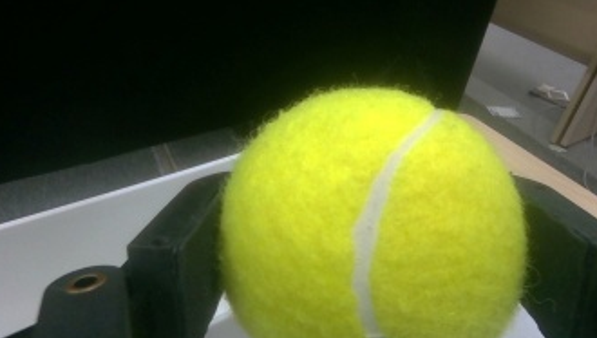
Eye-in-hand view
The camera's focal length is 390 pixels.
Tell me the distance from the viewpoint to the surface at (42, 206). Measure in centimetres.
124.4

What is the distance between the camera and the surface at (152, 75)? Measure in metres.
1.133

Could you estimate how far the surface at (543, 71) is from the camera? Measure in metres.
2.007

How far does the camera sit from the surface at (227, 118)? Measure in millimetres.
1352

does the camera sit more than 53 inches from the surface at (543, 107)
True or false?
True.

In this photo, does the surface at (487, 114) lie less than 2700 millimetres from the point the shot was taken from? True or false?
True.

